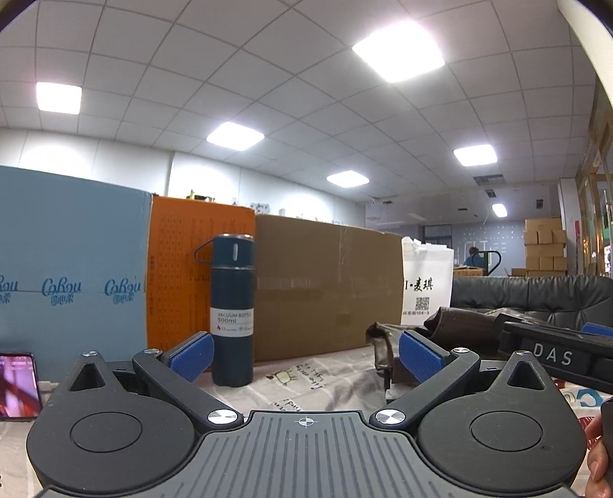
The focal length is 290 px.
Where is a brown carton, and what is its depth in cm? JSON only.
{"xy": [531, 237], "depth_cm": 294.7}
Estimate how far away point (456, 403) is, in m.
0.06
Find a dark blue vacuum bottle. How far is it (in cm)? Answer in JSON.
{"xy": [230, 331], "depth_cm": 39.6}
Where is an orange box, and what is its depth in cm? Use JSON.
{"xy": [182, 223], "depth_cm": 44.2}
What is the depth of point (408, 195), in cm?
548.4
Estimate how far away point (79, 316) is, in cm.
26.0
